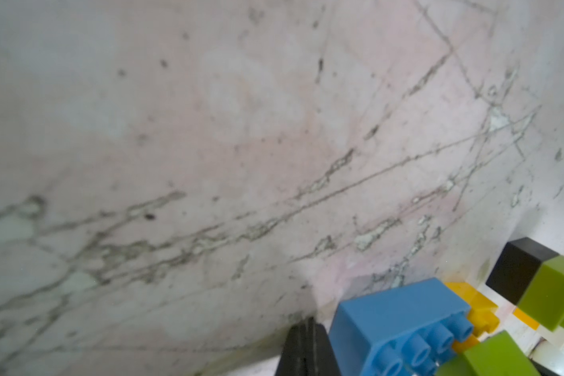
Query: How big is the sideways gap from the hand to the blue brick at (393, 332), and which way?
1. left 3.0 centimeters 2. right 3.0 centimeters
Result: 2.
